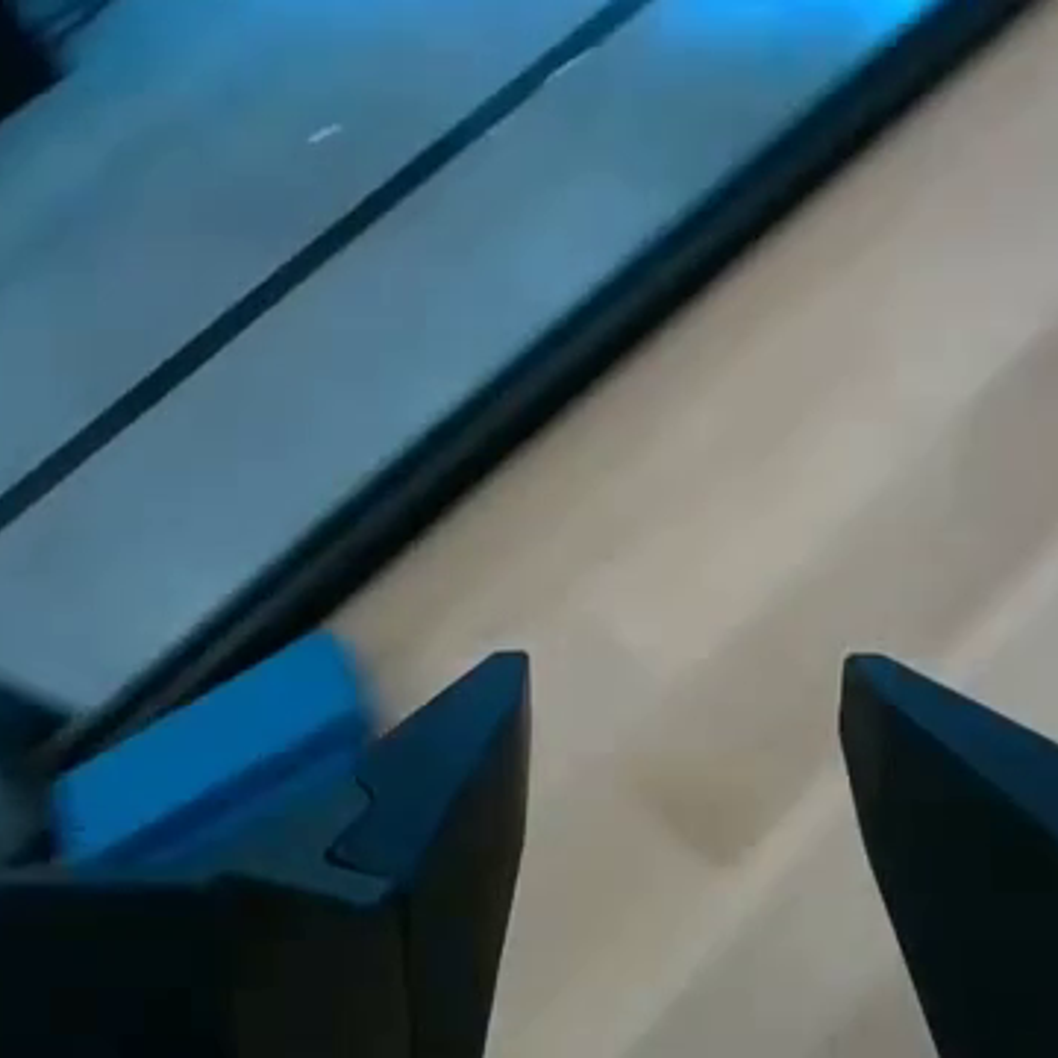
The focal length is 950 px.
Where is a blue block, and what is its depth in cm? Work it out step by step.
Pixel: (268, 736)
Endpoints: (62, 855), (361, 685)
Size in pixels = √((361 − 62)² + (855 − 685)²) = 344 px
Real size ≈ 9.5 cm
Depth = focal length × real size ÷ size in pixels = 950 × 9.5 ÷ 344 = 26.2 cm
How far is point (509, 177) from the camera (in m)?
1.704
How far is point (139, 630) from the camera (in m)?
1.405
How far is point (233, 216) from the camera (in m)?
1.840
